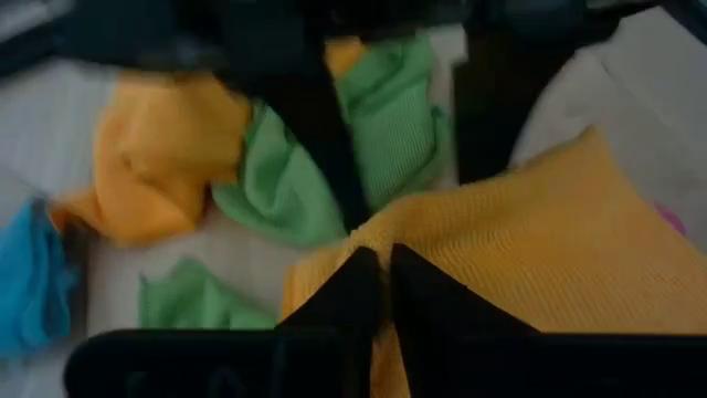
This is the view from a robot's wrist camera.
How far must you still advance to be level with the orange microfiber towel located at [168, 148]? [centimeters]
Roughly 11.4 centimeters.

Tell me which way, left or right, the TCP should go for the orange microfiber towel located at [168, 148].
Left.

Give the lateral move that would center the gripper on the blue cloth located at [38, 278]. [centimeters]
22.4 centimeters left.

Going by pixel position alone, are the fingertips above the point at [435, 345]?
Yes.

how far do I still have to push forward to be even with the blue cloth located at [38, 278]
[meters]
Roughly 0.108 meters.

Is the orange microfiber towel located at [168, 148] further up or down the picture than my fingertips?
Up.

